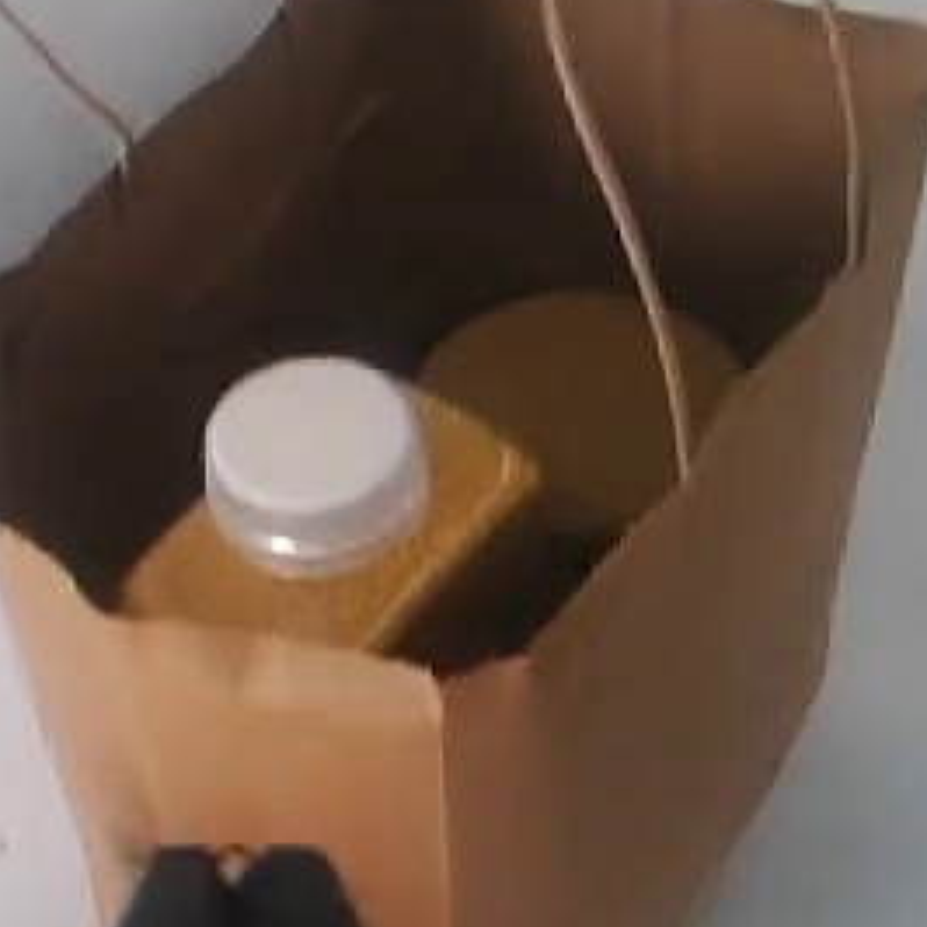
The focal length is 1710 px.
**The brown paper bag at (531,817) doesn't move. Which way, right or left, does the cap at (311,451) need to travel in the image to reach it?
A: left
B: right**
B

**With the gripper camera view in mind, would the cap at (311,451) be wider than 70mm?
A: Yes
B: No**
B

**Pick up or down. In the frame, which way is the cap at (311,451) from the brown paper bag at (531,817)?
A: down
B: up**
B

